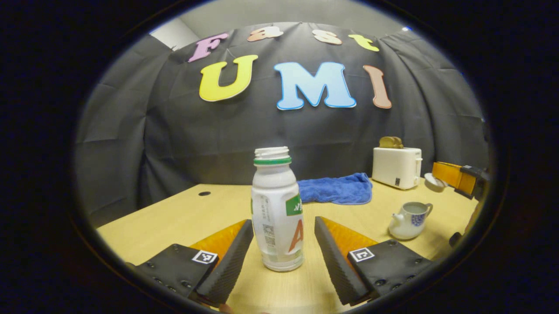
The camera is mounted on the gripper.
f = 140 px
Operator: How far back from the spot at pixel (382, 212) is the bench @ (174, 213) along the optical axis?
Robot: 65 millimeters
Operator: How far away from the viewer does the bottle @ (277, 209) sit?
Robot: 130 millimeters
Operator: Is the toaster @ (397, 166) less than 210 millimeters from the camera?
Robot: no
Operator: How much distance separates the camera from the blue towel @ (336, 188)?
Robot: 436 millimeters
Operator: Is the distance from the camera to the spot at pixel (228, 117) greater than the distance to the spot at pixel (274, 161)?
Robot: yes
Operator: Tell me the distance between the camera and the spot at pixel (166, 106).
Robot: 599 millimeters
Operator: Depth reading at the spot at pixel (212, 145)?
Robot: 614 millimeters
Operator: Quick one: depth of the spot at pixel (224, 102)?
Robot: 588 millimeters
